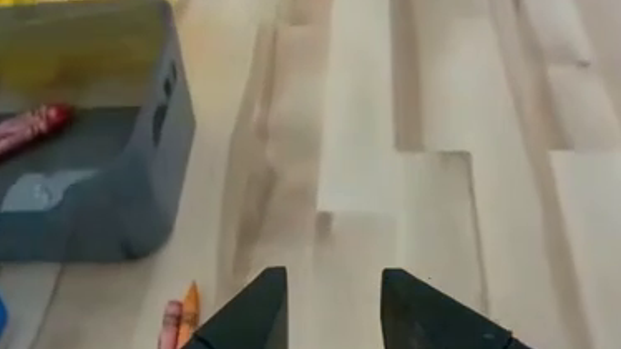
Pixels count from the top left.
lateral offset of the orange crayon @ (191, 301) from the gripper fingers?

Left: 5.9 centimetres

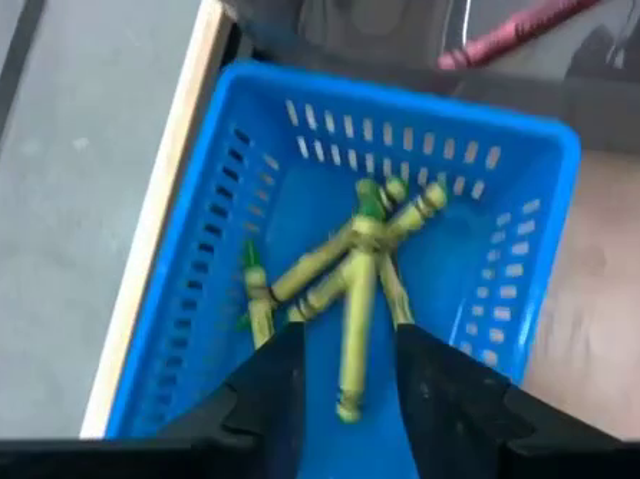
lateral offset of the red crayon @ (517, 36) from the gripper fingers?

Right: 7.5 centimetres

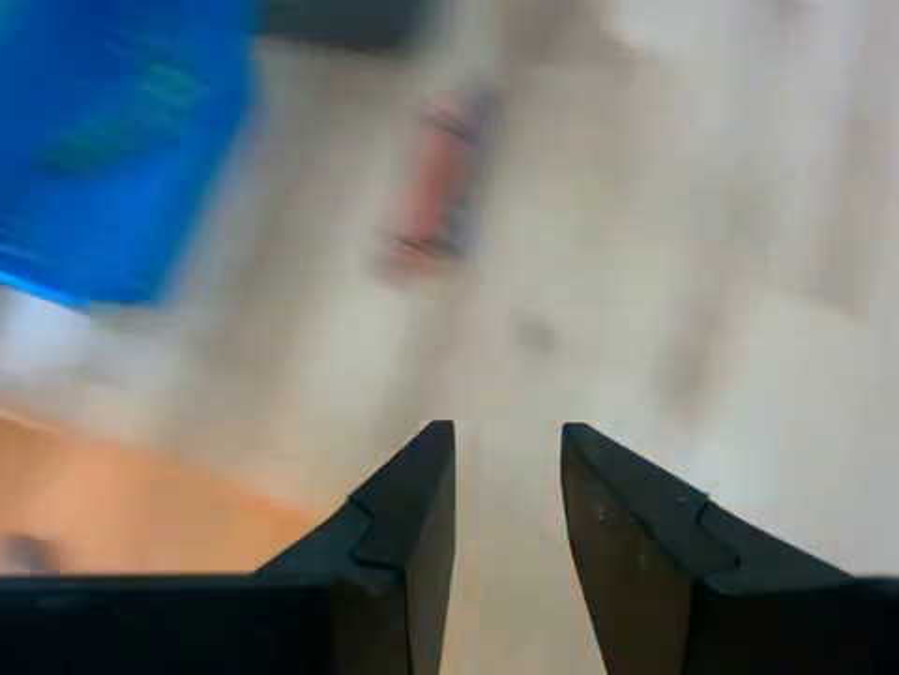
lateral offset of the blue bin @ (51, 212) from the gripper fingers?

Left: 21.3 centimetres

